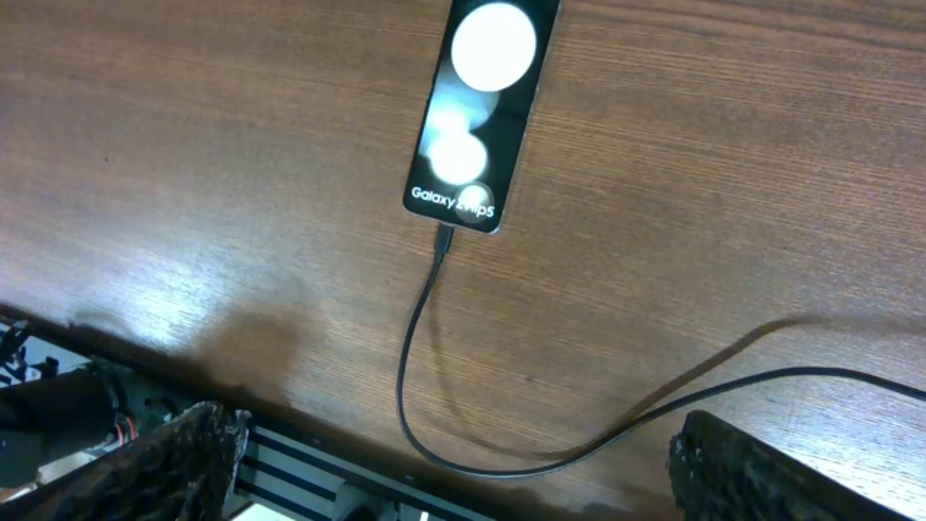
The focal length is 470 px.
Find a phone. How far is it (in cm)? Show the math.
Pixel: (499, 31)
Endpoints: (432, 92), (527, 118)
Span in pixels = √((527 - 432)² + (118 - 92)²) = 98 px
Actual span ≈ 6.7 cm
Distance = focal length × actual span / span in pixels = 470 × 6.7 / 98 = 32.1 cm
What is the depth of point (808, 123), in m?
0.261
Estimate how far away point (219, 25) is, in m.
0.371
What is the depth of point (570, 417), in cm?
30.2
